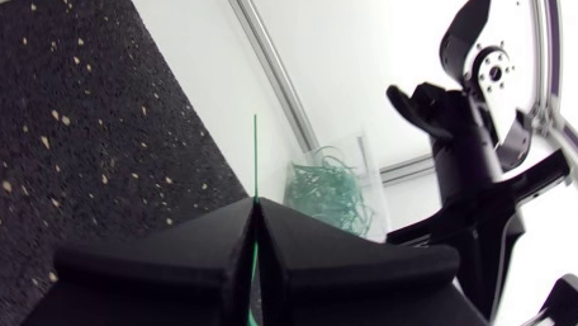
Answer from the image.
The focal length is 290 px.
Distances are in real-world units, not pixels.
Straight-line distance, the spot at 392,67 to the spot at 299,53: 0.23 metres.
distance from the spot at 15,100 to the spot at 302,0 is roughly 0.58 metres
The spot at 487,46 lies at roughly 0.18 metres from the camera.
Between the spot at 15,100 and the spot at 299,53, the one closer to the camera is the spot at 15,100.
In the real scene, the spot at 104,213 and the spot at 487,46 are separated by 0.31 metres, point to point.
